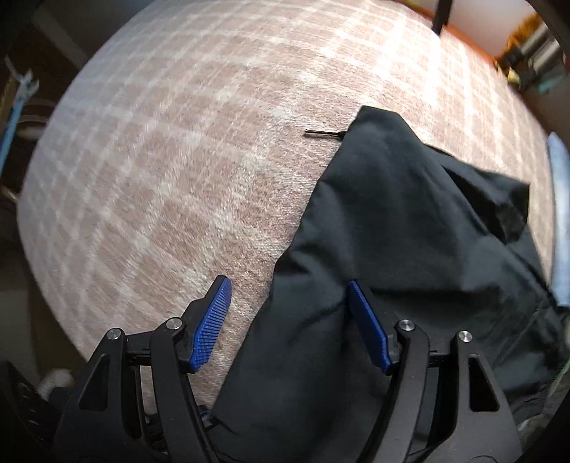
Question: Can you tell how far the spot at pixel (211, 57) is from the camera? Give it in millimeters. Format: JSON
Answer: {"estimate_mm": 146}

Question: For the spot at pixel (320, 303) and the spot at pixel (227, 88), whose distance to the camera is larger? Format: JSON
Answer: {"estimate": "spot at pixel (227, 88)"}

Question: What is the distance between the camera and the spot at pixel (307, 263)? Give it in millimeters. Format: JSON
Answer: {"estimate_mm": 117}

